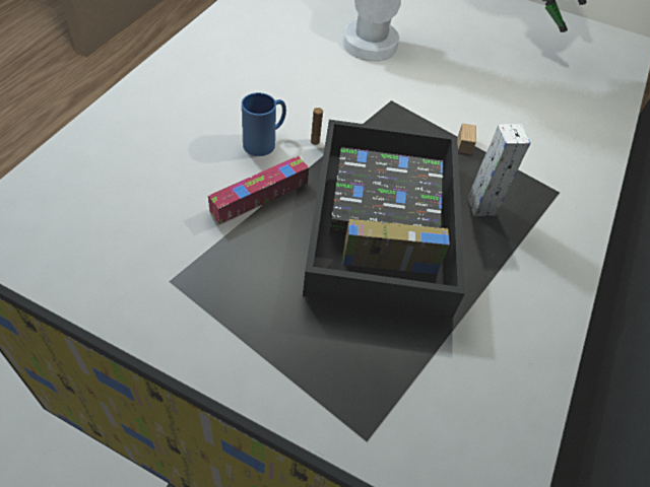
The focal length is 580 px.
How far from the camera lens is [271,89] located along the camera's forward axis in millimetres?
1339

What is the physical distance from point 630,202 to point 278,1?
3.395 ft

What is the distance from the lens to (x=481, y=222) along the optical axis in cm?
114.2

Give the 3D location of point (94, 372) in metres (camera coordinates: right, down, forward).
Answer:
(-0.185, 0.104, 0.465)

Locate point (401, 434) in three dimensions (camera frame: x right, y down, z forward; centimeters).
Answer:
(11.4, 28.4, 87.0)

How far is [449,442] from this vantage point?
0.87 meters

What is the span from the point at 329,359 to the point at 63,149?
696 millimetres

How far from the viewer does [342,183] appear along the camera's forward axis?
1.07 meters

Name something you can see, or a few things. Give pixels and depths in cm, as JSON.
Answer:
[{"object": "mug", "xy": [260, 124], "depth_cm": 113.5}, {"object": "block", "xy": [466, 138], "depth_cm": 123.5}, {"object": "box", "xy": [386, 190], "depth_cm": 106.7}]

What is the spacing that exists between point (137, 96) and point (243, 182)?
38.9cm

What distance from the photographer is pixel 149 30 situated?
2.51m

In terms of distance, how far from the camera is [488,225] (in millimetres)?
1138

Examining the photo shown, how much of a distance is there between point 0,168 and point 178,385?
187.7 cm

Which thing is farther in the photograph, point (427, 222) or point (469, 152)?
point (469, 152)

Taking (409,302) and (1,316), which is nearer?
(1,316)

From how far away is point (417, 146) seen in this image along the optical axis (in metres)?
1.19

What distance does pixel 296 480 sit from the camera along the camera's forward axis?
41.7 centimetres

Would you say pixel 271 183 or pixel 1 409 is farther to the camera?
pixel 271 183
